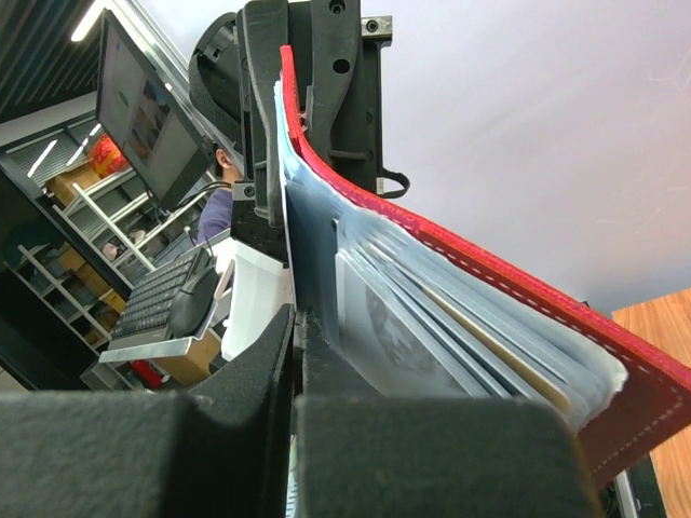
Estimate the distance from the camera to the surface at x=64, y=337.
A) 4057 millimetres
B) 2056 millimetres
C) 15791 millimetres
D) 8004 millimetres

A

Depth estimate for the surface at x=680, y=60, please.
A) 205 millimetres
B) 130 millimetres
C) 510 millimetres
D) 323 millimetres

C

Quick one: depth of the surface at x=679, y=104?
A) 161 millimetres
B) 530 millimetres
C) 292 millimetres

B

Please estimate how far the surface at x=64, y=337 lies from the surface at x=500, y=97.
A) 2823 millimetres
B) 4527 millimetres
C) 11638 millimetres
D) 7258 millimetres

B

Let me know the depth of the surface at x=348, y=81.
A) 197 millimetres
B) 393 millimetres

A

